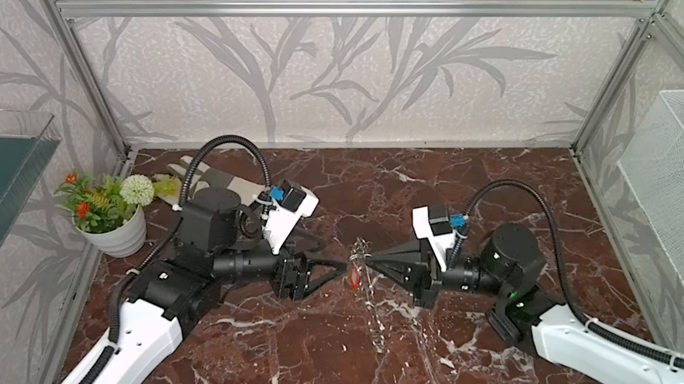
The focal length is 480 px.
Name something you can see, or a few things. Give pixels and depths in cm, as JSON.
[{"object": "artificial green plant with flowers", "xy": [101, 203], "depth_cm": 88.4}, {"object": "white ribbed plant pot", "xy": [122, 241], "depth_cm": 97.4}]
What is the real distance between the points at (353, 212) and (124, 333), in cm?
67.5
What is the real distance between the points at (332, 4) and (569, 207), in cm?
70.8
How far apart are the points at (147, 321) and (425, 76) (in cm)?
85.7
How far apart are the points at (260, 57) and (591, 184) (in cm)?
88.0
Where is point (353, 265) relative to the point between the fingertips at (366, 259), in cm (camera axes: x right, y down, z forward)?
-1.9, 1.1, 0.6
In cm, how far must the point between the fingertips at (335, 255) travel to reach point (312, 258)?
8.3
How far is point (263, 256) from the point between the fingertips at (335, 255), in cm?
11.8
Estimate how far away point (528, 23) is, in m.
1.035
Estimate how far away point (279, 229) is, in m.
0.629
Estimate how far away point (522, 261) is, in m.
0.595
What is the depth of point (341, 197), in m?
1.152
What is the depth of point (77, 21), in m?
1.011
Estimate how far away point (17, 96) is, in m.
0.884
